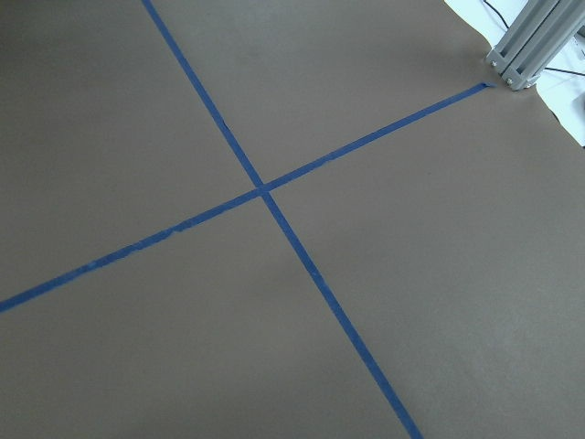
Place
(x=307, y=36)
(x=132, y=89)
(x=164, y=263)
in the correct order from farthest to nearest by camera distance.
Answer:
(x=307, y=36)
(x=132, y=89)
(x=164, y=263)

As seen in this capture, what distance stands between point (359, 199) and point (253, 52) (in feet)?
0.786

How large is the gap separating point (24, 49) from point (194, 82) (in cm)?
20.4

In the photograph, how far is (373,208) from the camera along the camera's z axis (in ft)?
1.537

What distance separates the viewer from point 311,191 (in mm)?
468

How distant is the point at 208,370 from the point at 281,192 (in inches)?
7.70

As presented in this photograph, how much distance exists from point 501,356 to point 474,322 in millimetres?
39

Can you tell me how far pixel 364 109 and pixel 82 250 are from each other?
1.166 ft

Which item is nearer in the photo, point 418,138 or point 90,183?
point 90,183

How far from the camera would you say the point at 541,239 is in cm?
47.9

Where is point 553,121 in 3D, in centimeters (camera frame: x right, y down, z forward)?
(34.2, -12.8, 55.5)

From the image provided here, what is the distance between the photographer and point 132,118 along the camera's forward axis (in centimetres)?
47.8

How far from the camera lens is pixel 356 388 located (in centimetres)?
38.8

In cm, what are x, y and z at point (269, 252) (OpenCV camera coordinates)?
(-2.5, 3.6, 43.1)

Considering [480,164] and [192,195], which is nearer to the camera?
[192,195]

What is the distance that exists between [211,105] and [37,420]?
1.165ft

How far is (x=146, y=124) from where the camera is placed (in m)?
0.477

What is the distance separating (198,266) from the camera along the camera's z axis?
16.39 inches

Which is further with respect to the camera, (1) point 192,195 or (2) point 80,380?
(1) point 192,195

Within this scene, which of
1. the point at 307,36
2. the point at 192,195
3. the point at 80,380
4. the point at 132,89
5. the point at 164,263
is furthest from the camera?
the point at 307,36

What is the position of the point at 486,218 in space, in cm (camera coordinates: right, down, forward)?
(22.0, 0.0, 48.1)

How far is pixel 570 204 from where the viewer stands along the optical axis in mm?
504

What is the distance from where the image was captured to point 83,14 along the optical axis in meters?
0.534
